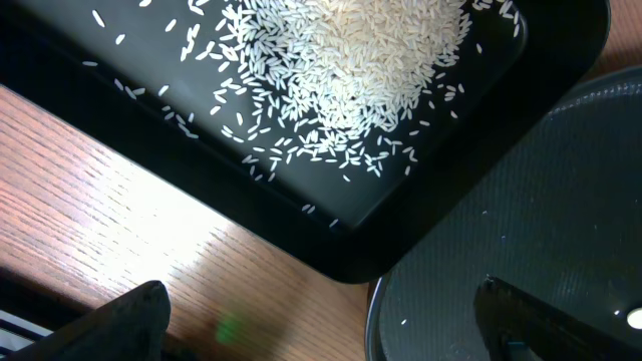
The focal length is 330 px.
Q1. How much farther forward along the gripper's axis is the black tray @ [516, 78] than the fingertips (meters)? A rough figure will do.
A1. 0.12 meters

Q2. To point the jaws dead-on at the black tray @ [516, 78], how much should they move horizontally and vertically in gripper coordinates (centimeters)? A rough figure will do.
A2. right 11 centimeters and up 4 centimeters

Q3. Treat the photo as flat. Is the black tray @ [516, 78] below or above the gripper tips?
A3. above

